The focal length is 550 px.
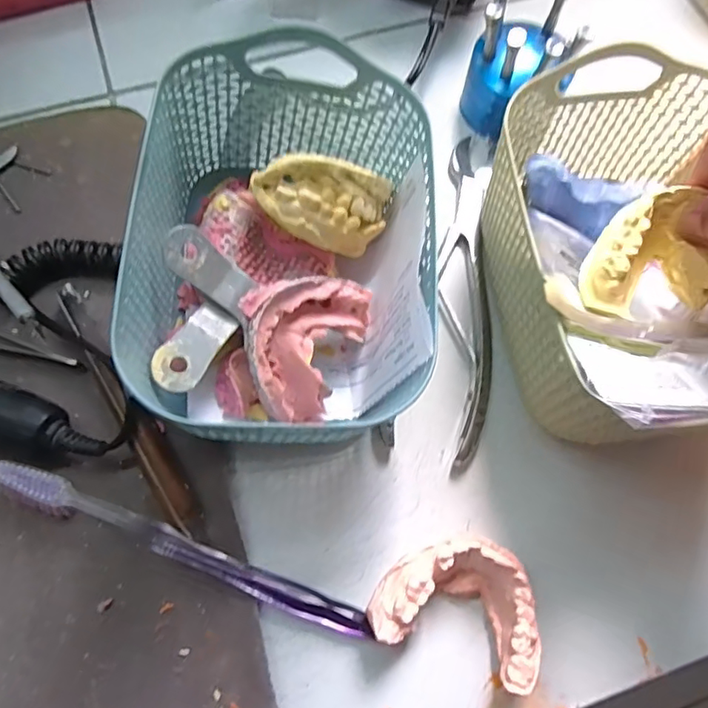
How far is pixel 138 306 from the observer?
0.22 meters

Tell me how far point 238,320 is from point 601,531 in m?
0.20

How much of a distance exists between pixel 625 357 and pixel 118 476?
23.3 centimetres

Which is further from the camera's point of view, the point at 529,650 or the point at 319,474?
the point at 319,474

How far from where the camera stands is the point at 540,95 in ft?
0.84

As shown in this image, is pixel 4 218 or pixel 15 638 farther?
pixel 4 218

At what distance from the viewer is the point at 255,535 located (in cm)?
25.9

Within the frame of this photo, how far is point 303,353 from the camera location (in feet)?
0.81

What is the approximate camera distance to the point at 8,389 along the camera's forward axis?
0.26m

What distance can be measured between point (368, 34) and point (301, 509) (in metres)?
0.31

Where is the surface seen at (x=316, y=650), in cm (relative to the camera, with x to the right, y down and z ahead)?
(-1.7, 13.4, 24.6)

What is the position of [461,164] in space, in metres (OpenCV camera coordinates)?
(0.063, -0.112, 0.323)

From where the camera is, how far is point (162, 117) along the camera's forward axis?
0.23m

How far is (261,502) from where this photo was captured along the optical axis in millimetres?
265

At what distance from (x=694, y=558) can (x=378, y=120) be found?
0.868ft

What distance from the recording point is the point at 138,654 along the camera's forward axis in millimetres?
240

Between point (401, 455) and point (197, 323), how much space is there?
4.66 inches

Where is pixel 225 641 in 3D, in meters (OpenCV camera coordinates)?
(-0.058, 0.129, 0.244)

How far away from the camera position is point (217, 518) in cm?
25.9

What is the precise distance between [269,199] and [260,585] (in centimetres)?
17.7

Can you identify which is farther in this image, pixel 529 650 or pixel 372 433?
pixel 372 433

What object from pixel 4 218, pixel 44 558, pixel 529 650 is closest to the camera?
pixel 529 650

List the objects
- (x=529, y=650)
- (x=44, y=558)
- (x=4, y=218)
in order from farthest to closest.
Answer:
1. (x=4, y=218)
2. (x=44, y=558)
3. (x=529, y=650)
